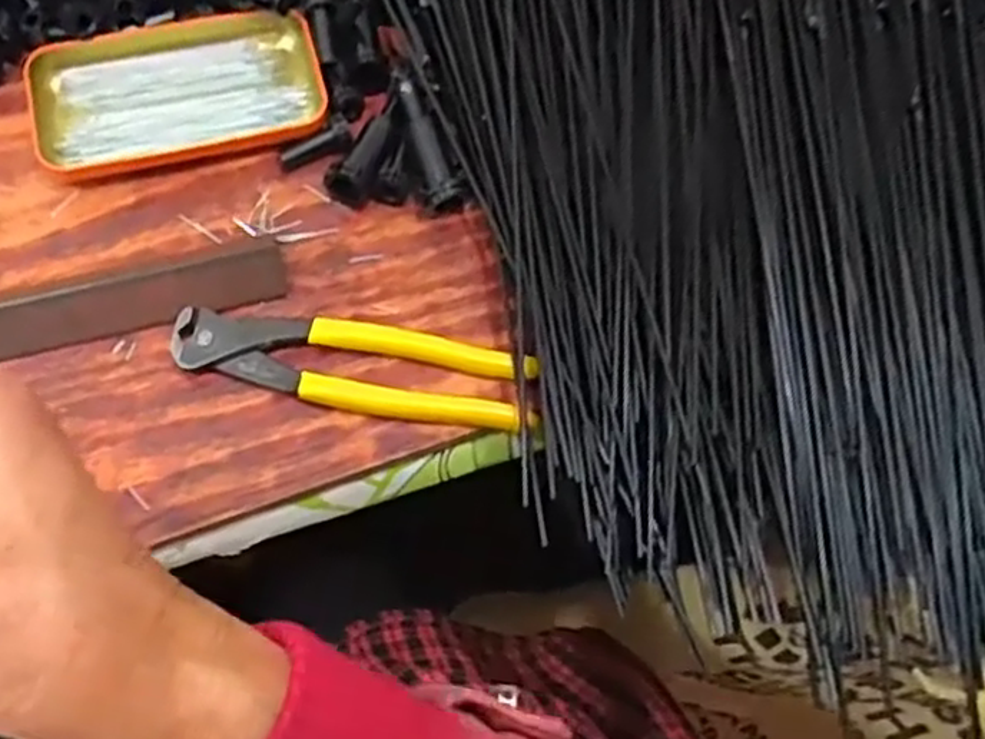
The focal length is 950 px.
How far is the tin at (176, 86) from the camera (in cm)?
47.9
